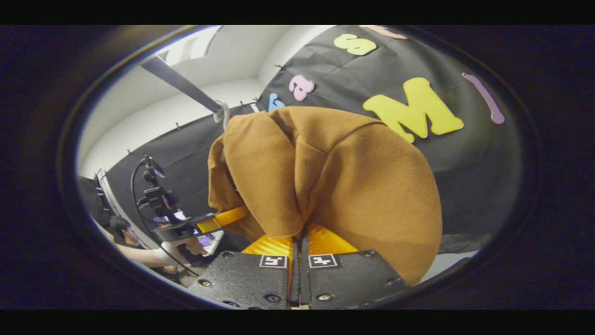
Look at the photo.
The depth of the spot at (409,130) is 14 inches.
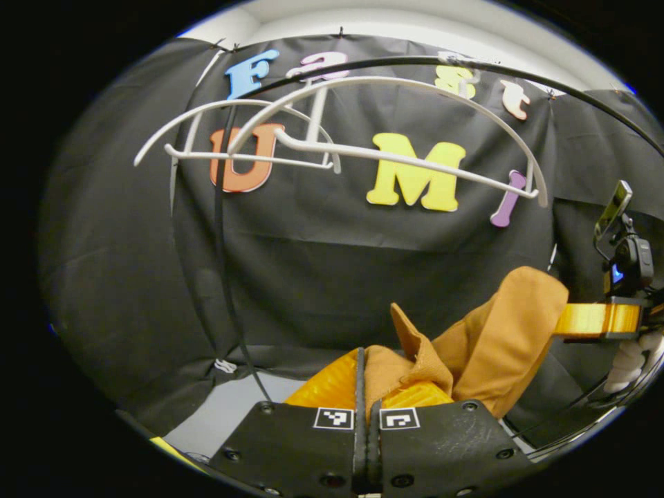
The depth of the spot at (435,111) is 22 inches.
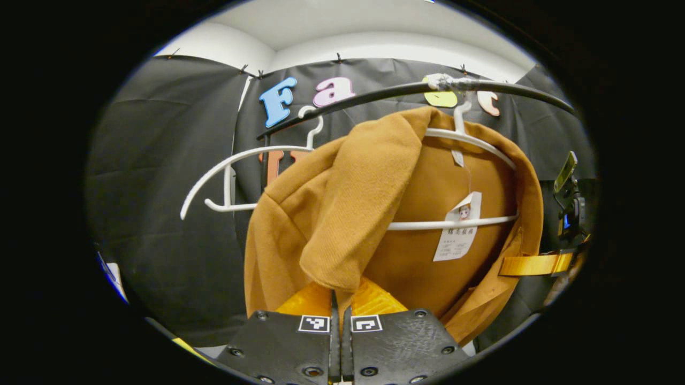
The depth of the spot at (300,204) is 5 inches.
